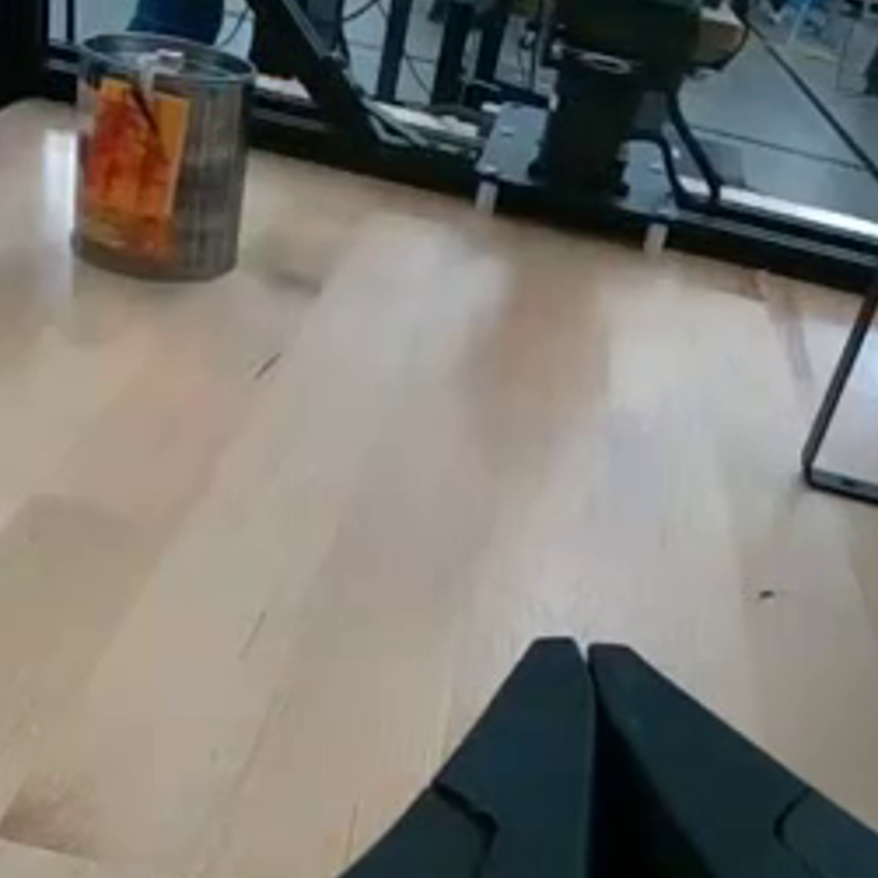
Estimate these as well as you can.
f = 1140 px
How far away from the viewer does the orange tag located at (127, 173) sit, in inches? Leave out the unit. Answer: 18.8
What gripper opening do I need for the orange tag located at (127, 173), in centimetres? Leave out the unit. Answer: 4.0
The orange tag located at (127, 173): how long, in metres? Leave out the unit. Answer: 0.067
